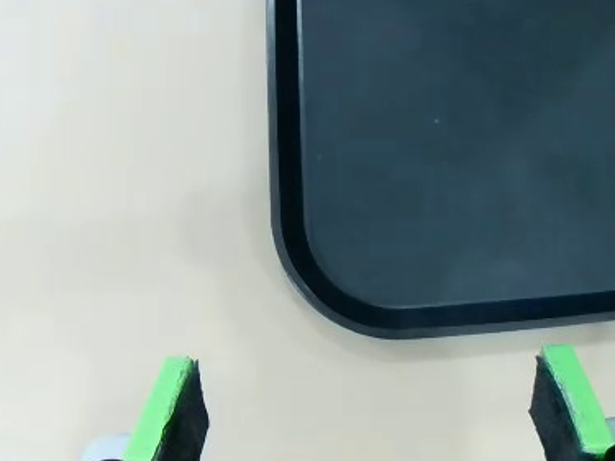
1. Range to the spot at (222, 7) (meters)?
0.306 meters
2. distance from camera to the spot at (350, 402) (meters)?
0.280 meters
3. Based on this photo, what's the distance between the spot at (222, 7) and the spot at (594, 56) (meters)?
0.205 meters
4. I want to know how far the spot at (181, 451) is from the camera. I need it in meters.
0.116 meters
